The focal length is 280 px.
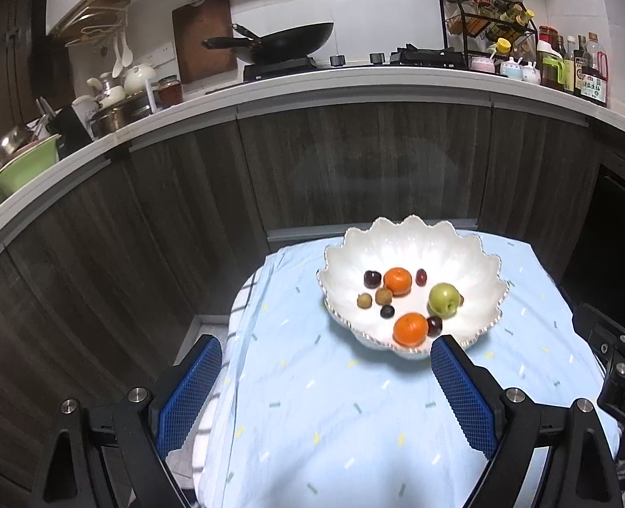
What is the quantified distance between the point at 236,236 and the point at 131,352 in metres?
0.46

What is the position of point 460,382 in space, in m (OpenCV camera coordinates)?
(0.050, 0.044, 0.078)

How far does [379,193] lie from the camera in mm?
653

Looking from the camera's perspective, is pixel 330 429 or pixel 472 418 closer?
pixel 472 418

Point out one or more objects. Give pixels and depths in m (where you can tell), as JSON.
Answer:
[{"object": "white scalloped bowl", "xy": [414, 266]}, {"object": "blue cloth", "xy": [329, 429], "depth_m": 0.275}]

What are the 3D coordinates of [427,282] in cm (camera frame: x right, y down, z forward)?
(19.1, 4.8, 43.7)

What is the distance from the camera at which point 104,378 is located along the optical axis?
0.51m

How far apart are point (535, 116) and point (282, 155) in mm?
639

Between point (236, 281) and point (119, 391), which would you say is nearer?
point (119, 391)

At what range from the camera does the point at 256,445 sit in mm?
265

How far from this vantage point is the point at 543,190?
565 millimetres

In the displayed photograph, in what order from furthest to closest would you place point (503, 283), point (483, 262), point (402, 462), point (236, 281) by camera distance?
point (236, 281) → point (483, 262) → point (503, 283) → point (402, 462)

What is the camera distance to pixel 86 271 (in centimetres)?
51.2

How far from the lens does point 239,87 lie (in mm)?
505

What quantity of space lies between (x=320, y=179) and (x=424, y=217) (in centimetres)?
28.3

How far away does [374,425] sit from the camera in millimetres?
271

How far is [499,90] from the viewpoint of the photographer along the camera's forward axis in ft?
1.42

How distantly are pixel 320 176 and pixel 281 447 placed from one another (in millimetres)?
556
